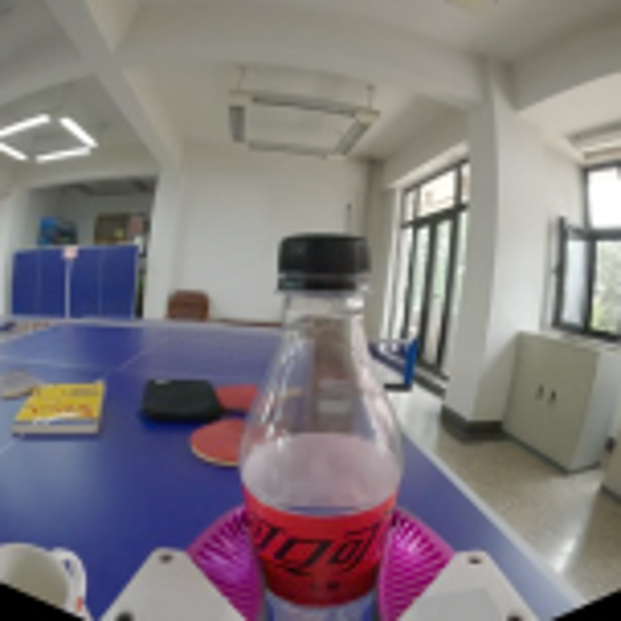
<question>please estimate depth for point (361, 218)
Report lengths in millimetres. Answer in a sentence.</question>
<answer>The camera is separated from point (361, 218) by 6576 mm.</answer>
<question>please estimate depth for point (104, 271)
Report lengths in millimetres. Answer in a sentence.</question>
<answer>The camera is separated from point (104, 271) by 5548 mm.</answer>
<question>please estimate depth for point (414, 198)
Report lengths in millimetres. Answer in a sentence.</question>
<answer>The camera is separated from point (414, 198) by 5575 mm.</answer>
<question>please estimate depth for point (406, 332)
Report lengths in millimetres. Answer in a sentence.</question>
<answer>The camera is separated from point (406, 332) by 5487 mm.</answer>
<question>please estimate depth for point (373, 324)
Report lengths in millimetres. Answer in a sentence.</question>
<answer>The camera is separated from point (373, 324) by 6347 mm.</answer>
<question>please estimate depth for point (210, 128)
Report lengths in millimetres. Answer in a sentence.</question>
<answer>The camera is separated from point (210, 128) by 5233 mm.</answer>
